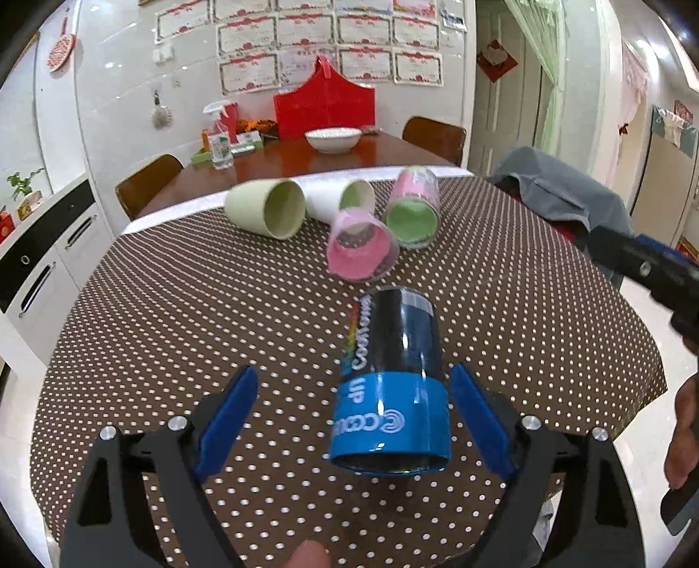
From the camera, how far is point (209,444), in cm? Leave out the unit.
6.3
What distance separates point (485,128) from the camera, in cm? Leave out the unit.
189.6
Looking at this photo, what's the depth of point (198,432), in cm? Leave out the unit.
6.5
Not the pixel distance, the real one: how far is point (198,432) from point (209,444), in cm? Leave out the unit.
0.5
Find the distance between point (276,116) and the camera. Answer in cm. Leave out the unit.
95.8
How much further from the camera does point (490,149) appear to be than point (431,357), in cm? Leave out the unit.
181.9
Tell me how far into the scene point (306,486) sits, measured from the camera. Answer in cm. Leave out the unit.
13.9
